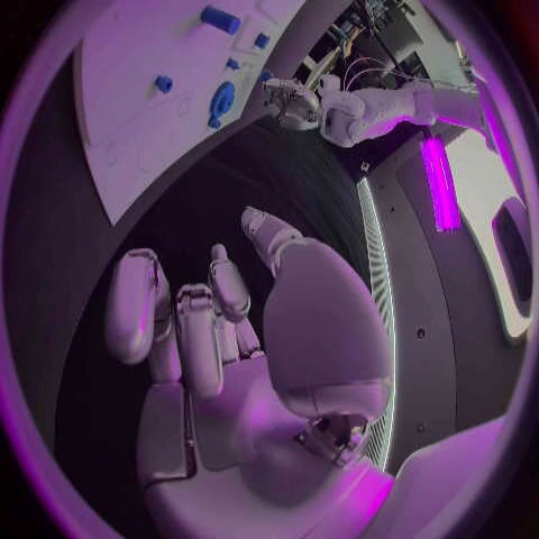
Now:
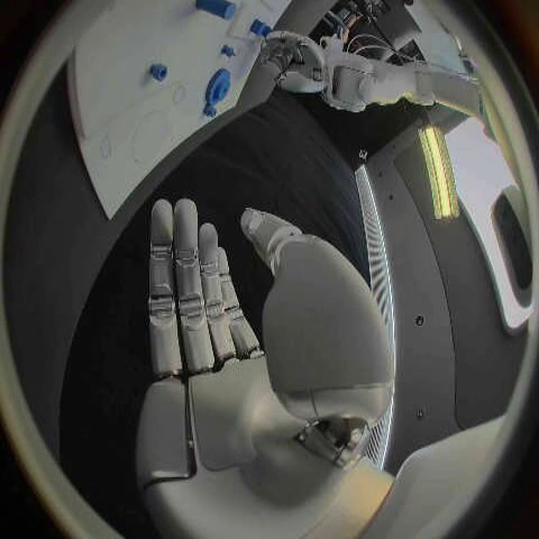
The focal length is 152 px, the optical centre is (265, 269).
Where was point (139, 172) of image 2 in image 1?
[144, 181]
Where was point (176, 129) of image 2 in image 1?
[181, 140]
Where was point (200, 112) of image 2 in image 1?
[205, 124]
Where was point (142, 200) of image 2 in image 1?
[145, 208]
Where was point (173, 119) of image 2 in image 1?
[178, 130]
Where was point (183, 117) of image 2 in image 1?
[188, 128]
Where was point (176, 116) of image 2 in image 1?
[181, 127]
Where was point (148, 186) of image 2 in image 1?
[152, 196]
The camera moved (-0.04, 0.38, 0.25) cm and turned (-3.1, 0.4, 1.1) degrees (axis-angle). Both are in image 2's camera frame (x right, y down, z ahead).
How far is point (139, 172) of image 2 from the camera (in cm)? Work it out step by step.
Same point in image 1: (144, 181)
Lens distortion: too large to triangulate
Depth ≈ 15.9 cm
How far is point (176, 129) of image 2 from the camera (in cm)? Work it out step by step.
Same point in image 1: (181, 140)
Lens distortion: too large to triangulate
Depth ≈ 18.4 cm
